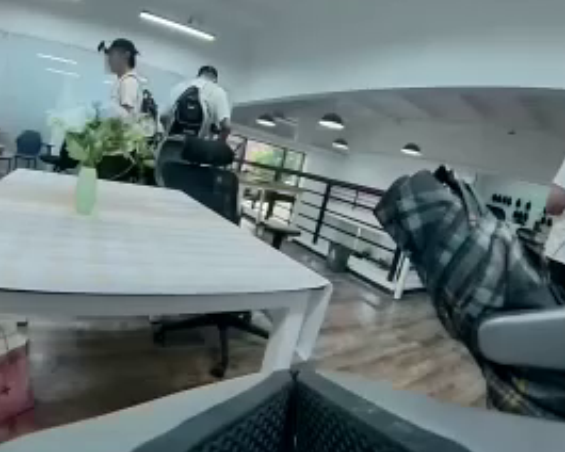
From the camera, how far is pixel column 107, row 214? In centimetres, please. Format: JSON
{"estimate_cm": 93.9}

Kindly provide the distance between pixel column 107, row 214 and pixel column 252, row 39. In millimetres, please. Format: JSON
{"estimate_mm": 7714}

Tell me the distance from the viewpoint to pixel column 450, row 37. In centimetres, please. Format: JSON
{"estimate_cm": 337.2}

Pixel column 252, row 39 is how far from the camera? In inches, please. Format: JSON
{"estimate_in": 283.0}

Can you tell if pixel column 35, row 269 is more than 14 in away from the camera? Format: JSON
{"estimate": true}

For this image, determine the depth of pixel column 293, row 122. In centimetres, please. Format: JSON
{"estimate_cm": 730.6}

